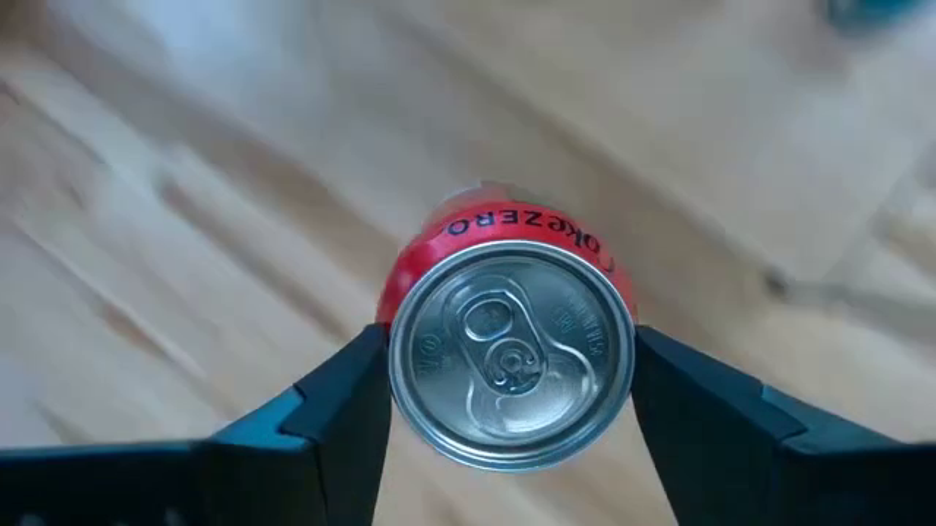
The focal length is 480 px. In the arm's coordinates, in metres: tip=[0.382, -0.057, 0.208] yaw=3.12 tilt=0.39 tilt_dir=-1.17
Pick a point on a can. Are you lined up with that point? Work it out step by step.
Can: at (505, 309)
Going straight down, the gripper lands at: (521, 345)
Offset right in the picture ≈ -0.003 m
Offset up in the picture ≈ 0.009 m
Picture right, in the arm's axes = (cos(yaw), sin(yaw)) = (cos(3.12), sin(3.12)) = (-1.000, 0.022)
Picture up, in the arm's axes = (-sin(yaw), cos(yaw)) = (-0.022, -1.000)
Move = offset right × picture right + offset up × picture up = -0.003 × (-1.000, 0.022) + 0.009 × (-0.022, -1.000) = (0.003, -0.009) m
Target = tip + move = (0.382, -0.057) + (0.003, -0.009) = (0.385, -0.066) m
Distance to move = √(0.003² + (-0.009)²) = 0.009 m
Lined up (within 0.02 m)? 0.009 < 0.02, so yes
